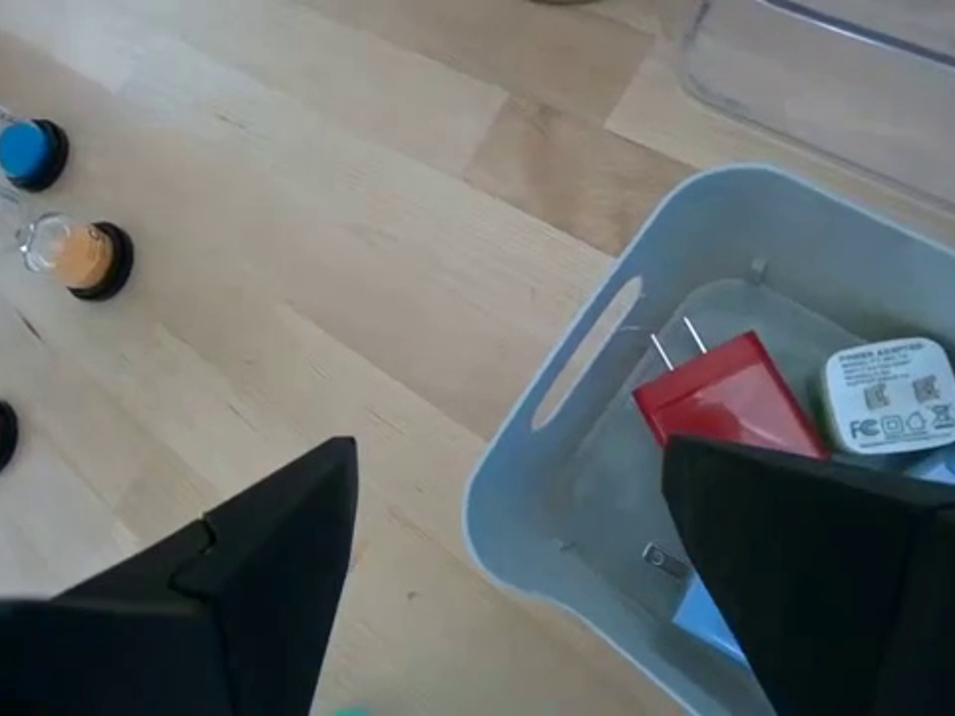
Suppose the lens faces north horizontally: is the white adapter more to the east or west of the image centre?

east

After rotating this photo by 360 degrees, is the white adapter to the left or right of the red plug?

right

Is the red plug closer to the right or left edge of the photo?

right

